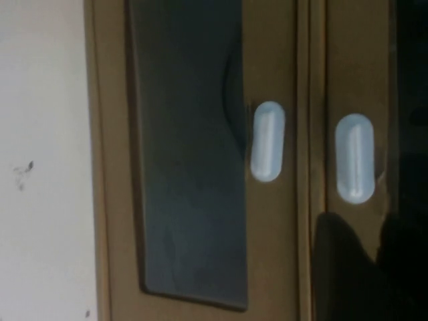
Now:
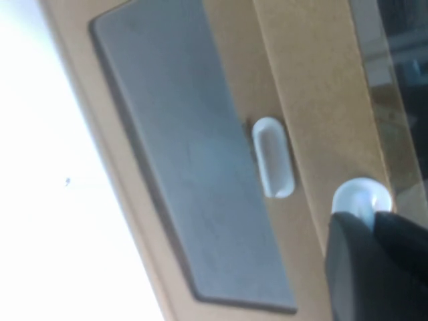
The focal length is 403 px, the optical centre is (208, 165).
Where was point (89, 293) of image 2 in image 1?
[27, 288]
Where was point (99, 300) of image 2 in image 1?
[35, 299]
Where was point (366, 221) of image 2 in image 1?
moved
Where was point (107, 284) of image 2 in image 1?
[47, 283]
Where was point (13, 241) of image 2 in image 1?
out of view
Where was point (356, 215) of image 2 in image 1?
moved
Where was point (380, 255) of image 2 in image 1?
on the gripper
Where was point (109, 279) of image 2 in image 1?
[50, 278]
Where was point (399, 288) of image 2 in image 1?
on the gripper
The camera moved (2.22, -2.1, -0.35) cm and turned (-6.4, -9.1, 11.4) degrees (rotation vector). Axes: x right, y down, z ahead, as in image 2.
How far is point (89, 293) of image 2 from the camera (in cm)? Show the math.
Same point in image 1: (27, 288)
Lens distortion: small
Corrected for the turn = (27, 288) rotated by (6.4, 9.1, -11.4) degrees = (124, 260)
Parallax in x = 124 − 89 = 35 px
Pixels from centre = 124 − 208 = -84 px
Depth = (focal length × move right − pixels from centre × move ahead) / parallax = (403 × 2.22 − (-84) × (-0.35)) / 35 = (894.66 − 29.4) / 35 = 865.26 / 35 = 24.7 cm
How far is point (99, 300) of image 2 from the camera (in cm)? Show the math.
Same point in image 1: (35, 299)
Lens distortion: small
Corrected for the turn = (35, 299) rotated by (6.4, 9.1, -11.4) degrees = (133, 268)
Parallax in x = 133 − 99 = 34 px
Pixels from centre = 133 − 208 = -75 px
Depth = (focal length × move right − pixels from centre × move ahead) / parallax = (403 × 2.22 − (-75) × (-0.35)) / 34 = (894.66 − 26.25) / 34 = 868.41 / 34 = 25.5 cm
